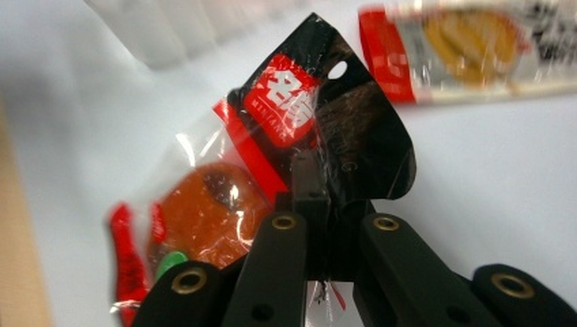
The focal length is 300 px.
- So is the packet seen at <300, 102> further from the camera than 200 mm, would you say?
- no
- How far into the scene is the spot at <165, 232>, counting from the camera? A rough figure will do.
- 127 mm
- What depth does the camera see the spot at <27, 198> at? A rough figure will do.
- 178 mm
- Assess if the spot at <490, 237> is at a larger distance from the camera than the spot at <383, 263>.
- yes
- Is the spot at <125, 131> nearer to the camera than the spot at <445, 158>, or the other way round?
- the spot at <445, 158>
